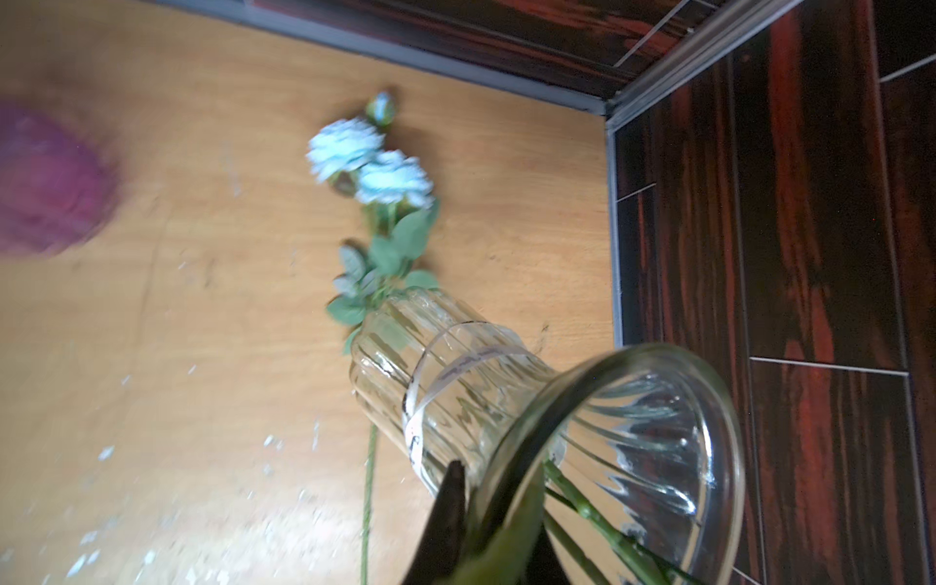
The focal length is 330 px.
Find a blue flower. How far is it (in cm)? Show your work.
Location: (346, 145)
Opposite edges: (310, 162), (377, 130)
Span in the image = √((377 − 310)² + (162 − 130)²) = 74 px
Real span ≈ 7.2 cm
Distance from the camera = focal length × real span ÷ span in the image = 330 × 7.2 ÷ 74 = 32.1 cm
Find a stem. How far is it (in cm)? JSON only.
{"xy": [372, 443], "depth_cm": 35.1}
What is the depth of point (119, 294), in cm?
28.6
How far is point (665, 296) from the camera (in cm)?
46.0
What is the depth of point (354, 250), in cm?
35.1
